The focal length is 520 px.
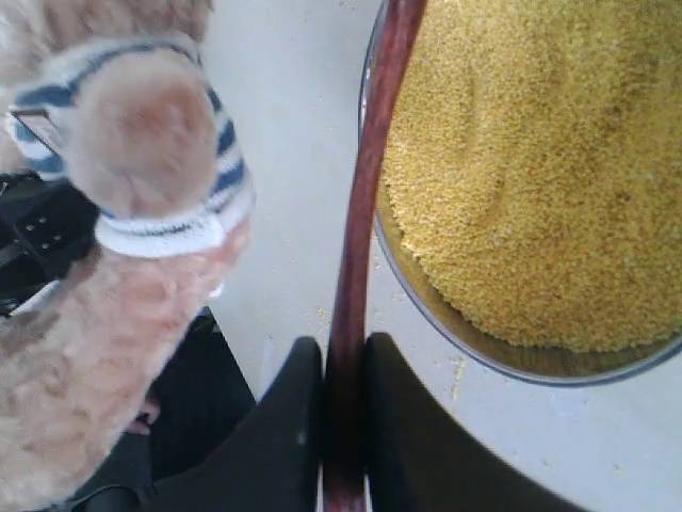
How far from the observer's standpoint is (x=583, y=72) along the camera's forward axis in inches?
6.04

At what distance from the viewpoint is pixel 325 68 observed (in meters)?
0.358

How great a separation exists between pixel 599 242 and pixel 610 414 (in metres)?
0.089

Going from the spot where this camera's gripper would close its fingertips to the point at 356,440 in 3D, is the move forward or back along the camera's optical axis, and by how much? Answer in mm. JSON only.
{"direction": "back", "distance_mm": 20}

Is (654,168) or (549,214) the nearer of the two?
(654,168)

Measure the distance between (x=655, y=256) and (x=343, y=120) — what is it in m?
0.236

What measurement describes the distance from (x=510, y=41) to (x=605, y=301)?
0.282 feet

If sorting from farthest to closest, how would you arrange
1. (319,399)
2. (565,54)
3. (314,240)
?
1. (314,240)
2. (565,54)
3. (319,399)

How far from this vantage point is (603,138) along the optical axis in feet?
0.499

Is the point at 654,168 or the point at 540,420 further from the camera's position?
the point at 540,420

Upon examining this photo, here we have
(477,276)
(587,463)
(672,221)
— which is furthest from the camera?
(587,463)

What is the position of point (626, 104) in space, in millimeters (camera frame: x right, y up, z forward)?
(79, 35, 145)

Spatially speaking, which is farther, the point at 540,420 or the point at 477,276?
the point at 540,420

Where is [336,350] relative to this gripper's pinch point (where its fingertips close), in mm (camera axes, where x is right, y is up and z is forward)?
(-2, 10, -16)

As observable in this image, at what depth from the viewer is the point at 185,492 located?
0.065 metres

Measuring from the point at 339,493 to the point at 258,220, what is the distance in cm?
40.7

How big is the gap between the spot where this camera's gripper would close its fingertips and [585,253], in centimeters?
8.3

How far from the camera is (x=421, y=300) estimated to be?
190 mm

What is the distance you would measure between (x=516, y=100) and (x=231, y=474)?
5.79 inches

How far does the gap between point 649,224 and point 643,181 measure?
0.038 ft

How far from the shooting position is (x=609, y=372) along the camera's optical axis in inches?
5.42

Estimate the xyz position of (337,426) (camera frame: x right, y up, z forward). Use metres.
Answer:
(0.000, -0.037, 0.101)

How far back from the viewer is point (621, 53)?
143mm

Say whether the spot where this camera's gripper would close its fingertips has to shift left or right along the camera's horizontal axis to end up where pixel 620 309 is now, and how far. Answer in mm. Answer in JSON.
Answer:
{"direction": "right", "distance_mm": 76}

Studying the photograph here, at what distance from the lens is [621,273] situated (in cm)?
14.5

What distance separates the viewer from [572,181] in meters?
0.161

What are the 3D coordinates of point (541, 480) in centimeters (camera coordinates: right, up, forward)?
(9.0, -10.9, 23.4)
